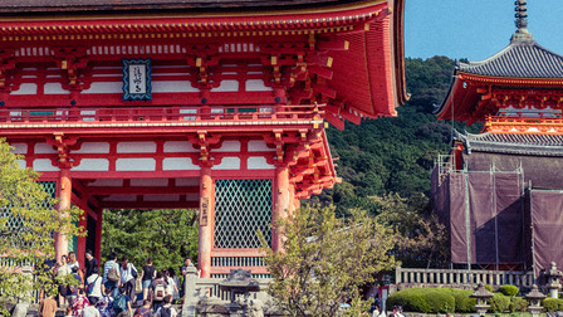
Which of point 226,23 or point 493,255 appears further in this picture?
point 493,255

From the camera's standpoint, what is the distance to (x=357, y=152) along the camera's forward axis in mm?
69734

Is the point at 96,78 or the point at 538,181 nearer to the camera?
the point at 96,78

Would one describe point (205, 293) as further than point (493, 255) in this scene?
No

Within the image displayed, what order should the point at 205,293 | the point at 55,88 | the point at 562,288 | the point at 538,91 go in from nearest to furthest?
1. the point at 205,293
2. the point at 55,88
3. the point at 562,288
4. the point at 538,91

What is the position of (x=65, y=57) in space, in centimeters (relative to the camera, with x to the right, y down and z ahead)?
(-554, -260, 2271)

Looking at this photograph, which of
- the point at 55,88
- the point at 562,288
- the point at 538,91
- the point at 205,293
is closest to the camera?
the point at 205,293

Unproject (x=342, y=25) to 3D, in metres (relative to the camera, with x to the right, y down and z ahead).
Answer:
(1.48, -3.24, 21.88)

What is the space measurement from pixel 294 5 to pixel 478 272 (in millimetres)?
11379

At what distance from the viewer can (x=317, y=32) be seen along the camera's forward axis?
22200mm

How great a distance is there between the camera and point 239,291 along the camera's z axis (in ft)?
63.5

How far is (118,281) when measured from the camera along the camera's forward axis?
19.5 m

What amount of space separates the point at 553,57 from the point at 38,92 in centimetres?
2961

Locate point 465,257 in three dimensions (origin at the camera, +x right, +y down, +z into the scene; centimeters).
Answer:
(687, 369, 3348)

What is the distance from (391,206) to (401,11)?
1852 cm

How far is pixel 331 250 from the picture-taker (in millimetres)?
17710

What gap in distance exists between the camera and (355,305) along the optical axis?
1827cm

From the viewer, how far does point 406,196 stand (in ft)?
200

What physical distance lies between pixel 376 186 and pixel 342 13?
4308cm

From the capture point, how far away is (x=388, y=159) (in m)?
69.7

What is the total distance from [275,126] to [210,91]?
242 cm

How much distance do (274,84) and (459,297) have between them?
306 inches

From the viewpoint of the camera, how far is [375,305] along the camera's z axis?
22.4 metres
